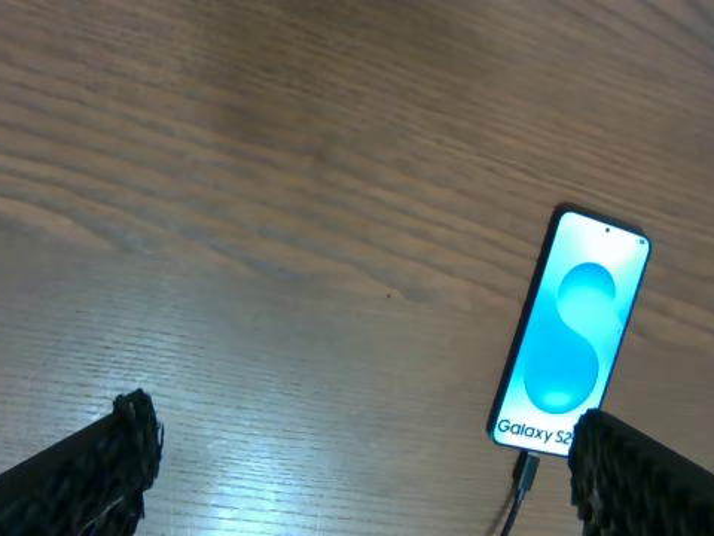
How far do I need to slide sideways to line up with the phone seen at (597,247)? Roughly is fine. -> 0.15 metres right
How far forward is the phone, measured from the fingertips along where the gripper points? Roughly is fine. -> ~0.21 metres
